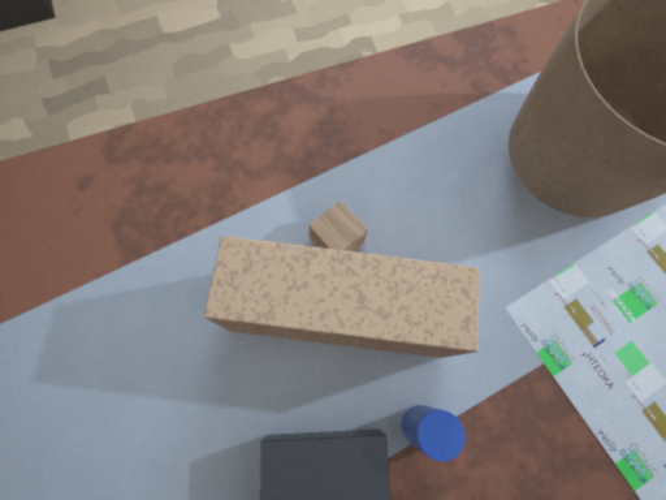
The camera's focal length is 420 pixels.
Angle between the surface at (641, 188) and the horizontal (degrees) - 86 degrees
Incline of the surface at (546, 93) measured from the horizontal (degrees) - 86 degrees
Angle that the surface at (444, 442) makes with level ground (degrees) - 0 degrees
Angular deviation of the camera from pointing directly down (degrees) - 17 degrees
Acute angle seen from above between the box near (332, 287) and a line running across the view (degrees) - 7 degrees
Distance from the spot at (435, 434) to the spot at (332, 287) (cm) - 12.5 cm
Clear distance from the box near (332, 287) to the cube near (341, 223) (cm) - 1.1 cm
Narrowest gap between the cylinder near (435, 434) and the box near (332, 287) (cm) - 4.0 cm
